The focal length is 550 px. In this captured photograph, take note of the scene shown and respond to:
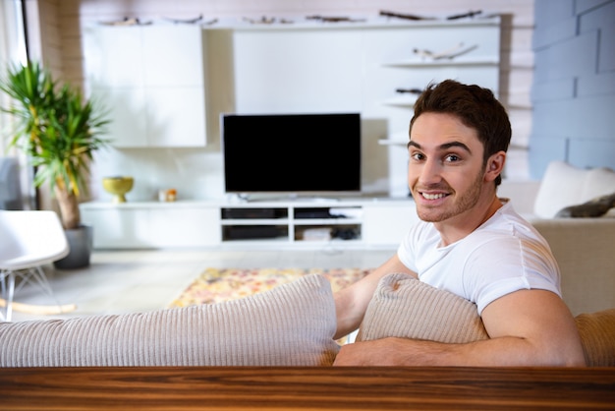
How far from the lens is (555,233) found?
255 cm

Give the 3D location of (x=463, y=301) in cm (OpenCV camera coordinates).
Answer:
(30, 18, 105)

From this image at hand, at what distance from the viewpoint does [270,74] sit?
17.5 ft

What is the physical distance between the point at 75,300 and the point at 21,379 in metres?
3.08

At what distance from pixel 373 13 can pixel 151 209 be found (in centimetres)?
281

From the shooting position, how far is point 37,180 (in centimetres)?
435

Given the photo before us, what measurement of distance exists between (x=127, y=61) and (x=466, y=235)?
455 cm

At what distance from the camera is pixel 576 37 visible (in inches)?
162

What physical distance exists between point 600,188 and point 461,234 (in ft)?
7.78

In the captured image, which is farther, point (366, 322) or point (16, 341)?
point (366, 322)

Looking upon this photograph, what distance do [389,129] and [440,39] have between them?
0.95m

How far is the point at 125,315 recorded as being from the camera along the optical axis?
1013 millimetres

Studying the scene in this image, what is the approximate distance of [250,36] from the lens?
208 inches

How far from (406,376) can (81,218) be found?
4981mm

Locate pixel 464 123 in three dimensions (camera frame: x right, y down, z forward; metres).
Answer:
(0.34, -0.18, 1.18)

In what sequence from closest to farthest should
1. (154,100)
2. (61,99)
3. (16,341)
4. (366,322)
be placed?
(16,341), (366,322), (61,99), (154,100)

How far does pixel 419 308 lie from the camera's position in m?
1.03

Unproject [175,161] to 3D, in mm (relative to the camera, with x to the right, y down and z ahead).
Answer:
(-1331, -440, 5512)

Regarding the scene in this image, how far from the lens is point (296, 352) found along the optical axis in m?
0.98

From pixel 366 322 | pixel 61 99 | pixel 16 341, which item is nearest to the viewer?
pixel 16 341

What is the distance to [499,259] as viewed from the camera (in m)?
1.09

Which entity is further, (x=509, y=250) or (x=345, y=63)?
(x=345, y=63)

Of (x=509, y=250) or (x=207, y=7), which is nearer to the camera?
(x=509, y=250)
